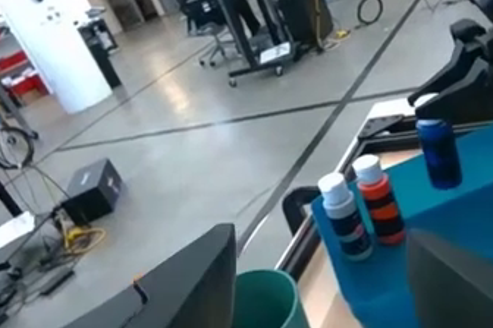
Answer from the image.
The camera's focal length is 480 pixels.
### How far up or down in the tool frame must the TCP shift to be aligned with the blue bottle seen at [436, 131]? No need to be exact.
Move 7 centimeters down.

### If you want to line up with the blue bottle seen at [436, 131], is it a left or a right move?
Right, that's it.

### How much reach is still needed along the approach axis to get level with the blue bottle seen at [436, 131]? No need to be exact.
35 centimeters in the pointing direction.

